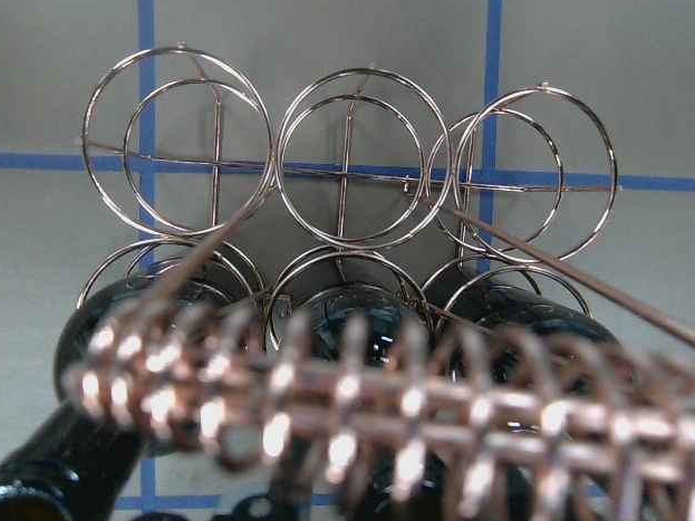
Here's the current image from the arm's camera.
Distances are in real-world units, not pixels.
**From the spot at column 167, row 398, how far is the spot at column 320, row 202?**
22.8 cm.

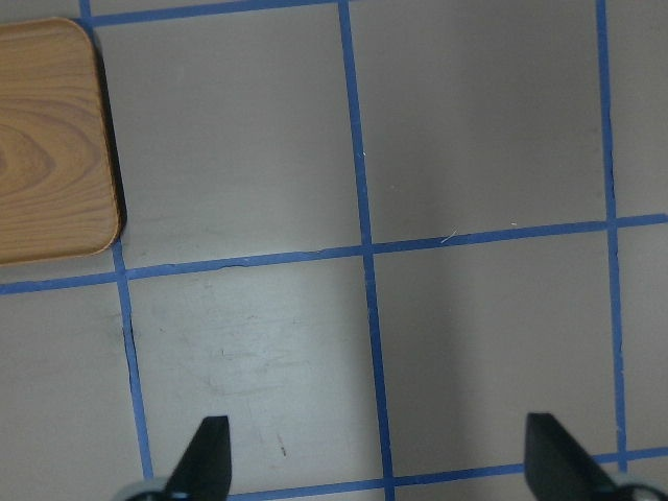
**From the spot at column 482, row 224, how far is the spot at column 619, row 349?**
18.8 cm.

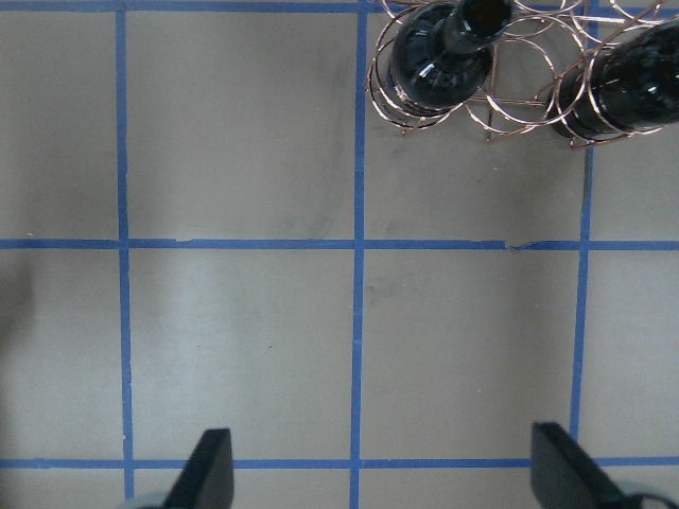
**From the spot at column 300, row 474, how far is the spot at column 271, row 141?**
35.7 cm.

